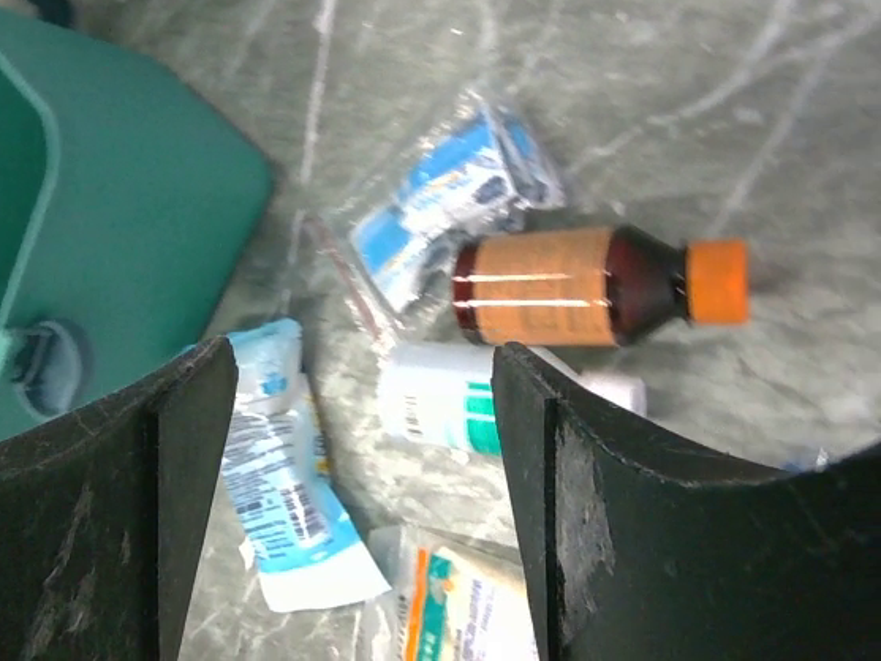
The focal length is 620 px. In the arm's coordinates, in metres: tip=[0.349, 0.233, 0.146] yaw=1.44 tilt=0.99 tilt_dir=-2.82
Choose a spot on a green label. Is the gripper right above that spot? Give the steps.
Green label: pixel (481, 430)
Where the gripper would land: (518, 318)
Error right in the picture ≈ -0.013 m
Error up in the picture ≈ -0.043 m
Picture right, in the arm's axes = (cos(yaw), sin(yaw)) = (cos(1.44), sin(1.44)) = (0.130, 0.991)
Picture up, in the arm's axes = (-sin(yaw), cos(yaw)) = (-0.991, 0.130)
Move = error right × picture right + error up × picture up = -0.013 × (0.130, 0.991) + (-0.043) × (-0.991, 0.130) = (0.041, -0.018) m
Target = tip + move = (0.349, 0.233) + (0.041, -0.018) = (0.390, 0.215) m
Distance to move = √(0.041² + (-0.018)²) = 0.045 m
Lined up (within 0.02 m)? 0.045 ≥ 0.02, so no
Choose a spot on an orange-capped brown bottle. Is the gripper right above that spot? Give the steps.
Orange-capped brown bottle: pixel (587, 288)
Where the gripper would land: (518, 318)
Error right in the picture ≈ 0.025 m
Error up in the picture ≈ 0.011 m
Picture right, in the arm's axes = (cos(yaw), sin(yaw)) = (cos(1.44), sin(1.44)) = (0.130, 0.991)
Picture up, in the arm's axes = (-sin(yaw), cos(yaw)) = (-0.991, 0.130)
Move = error right × picture right + error up × picture up = 0.025 × (0.130, 0.991) + 0.011 × (-0.991, 0.130) = (-0.008, 0.026) m
Target = tip + move = (0.349, 0.233) + (-0.008, 0.026) = (0.341, 0.259) m
Distance to move = √((-0.008)² + 0.026²) = 0.027 m
Lined up (within 0.02 m)? 0.027 ≥ 0.02, so no
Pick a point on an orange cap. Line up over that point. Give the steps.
Orange cap: pixel (717, 264)
Where the gripper would land: (518, 318)
Error right in the picture ≈ 0.064 m
Error up in the picture ≈ 0.021 m
Picture right, in the arm's axes = (cos(yaw), sin(yaw)) = (cos(1.44), sin(1.44)) = (0.130, 0.991)
Picture up, in the arm's axes = (-sin(yaw), cos(yaw)) = (-0.991, 0.130)
Move = error right × picture right + error up × picture up = 0.064 × (0.130, 0.991) + 0.021 × (-0.991, 0.130) = (-0.012, 0.066) m
Target = tip + move = (0.349, 0.233) + (-0.012, 0.066) = (0.337, 0.299) m
Distance to move = √((-0.012)² + 0.066²) = 0.067 m
Already lined up (within 0.02 m)? 0.067 ≥ 0.02, so no
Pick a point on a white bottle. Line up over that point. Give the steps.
White bottle: pixel (435, 400)
Where the gripper would land: (518, 318)
Error right in the picture ≈ -0.032 m
Error up in the picture ≈ -0.033 m
Picture right, in the arm's axes = (cos(yaw), sin(yaw)) = (cos(1.44), sin(1.44)) = (0.130, 0.991)
Picture up, in the arm's axes = (-sin(yaw), cos(yaw)) = (-0.991, 0.130)
Move = error right × picture right + error up × picture up = -0.032 × (0.130, 0.991) + (-0.033) × (-0.991, 0.130) = (0.029, -0.036) m
Target = tip + move = (0.349, 0.233) + (0.029, -0.036) = (0.378, 0.197) m
Distance to move = √(0.029² + (-0.036)²) = 0.046 m
Already lined up (within 0.02 m)? 0.046 ≥ 0.02, so no
